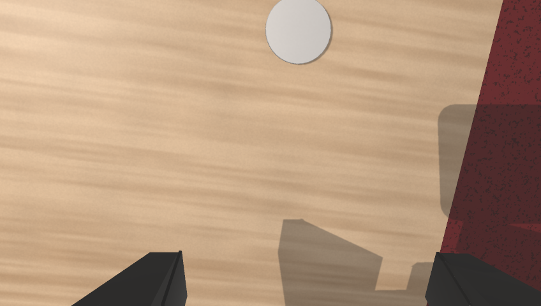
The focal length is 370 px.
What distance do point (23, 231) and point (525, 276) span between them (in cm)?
22.3

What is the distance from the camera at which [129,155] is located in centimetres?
14.6

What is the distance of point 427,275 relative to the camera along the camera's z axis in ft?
0.549

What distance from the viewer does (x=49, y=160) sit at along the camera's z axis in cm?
14.4

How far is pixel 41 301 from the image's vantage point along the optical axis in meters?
0.156

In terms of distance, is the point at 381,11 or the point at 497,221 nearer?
the point at 381,11

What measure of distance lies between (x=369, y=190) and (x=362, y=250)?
0.091 ft

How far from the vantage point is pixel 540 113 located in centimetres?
15.6

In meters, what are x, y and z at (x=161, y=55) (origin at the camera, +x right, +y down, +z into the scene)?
(-0.042, -0.037, 0.140)

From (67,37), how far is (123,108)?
0.032m

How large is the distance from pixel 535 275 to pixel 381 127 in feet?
0.348

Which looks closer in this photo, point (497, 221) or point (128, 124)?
point (128, 124)

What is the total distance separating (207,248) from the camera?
6.17 inches

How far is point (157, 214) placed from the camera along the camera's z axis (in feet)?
0.499

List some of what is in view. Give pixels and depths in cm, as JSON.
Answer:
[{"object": "coin", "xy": [298, 30], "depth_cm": 14.0}]

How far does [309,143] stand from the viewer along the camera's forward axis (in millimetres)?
151

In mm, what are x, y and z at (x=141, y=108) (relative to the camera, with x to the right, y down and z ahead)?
(-50, -18, 143)
